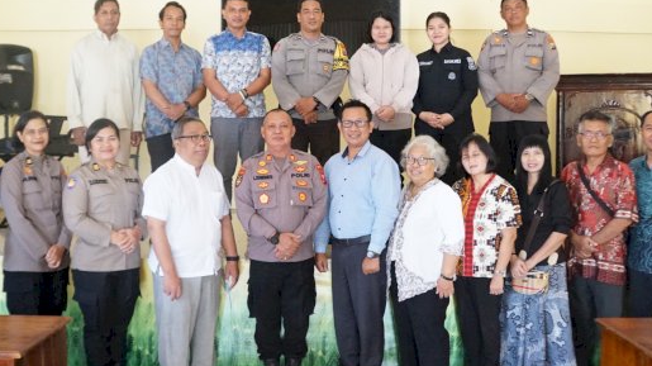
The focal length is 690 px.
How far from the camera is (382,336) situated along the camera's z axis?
12.0ft

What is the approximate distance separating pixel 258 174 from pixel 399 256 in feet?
2.72

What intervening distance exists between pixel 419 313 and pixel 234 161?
1601 mm

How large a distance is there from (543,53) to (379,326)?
2.23 m

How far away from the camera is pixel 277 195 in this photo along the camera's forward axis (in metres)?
3.52

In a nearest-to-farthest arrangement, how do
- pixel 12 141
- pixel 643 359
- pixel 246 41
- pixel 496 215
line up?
pixel 643 359, pixel 496 215, pixel 246 41, pixel 12 141

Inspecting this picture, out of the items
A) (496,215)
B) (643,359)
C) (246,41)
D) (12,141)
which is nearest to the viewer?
(643,359)

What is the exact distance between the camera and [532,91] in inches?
179

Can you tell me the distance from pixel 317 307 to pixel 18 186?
174 cm

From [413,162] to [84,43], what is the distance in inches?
105

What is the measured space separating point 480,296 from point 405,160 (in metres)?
0.80

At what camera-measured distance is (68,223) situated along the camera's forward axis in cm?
338

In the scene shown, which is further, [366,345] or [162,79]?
[162,79]

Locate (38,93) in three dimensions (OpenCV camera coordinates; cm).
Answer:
(-285, -89, 679)

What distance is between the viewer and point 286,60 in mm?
4321

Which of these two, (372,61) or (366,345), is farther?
(372,61)

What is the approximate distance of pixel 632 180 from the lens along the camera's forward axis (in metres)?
3.57

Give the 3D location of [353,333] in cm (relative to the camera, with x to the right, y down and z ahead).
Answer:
(15, 79, 367)

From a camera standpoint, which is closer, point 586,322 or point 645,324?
point 645,324

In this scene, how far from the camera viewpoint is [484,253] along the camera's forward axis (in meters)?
3.55

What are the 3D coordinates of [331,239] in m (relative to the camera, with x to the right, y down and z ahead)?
(0.03, 0.31, 3.75)

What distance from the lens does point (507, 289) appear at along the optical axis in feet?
12.3

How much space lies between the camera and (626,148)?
519 cm
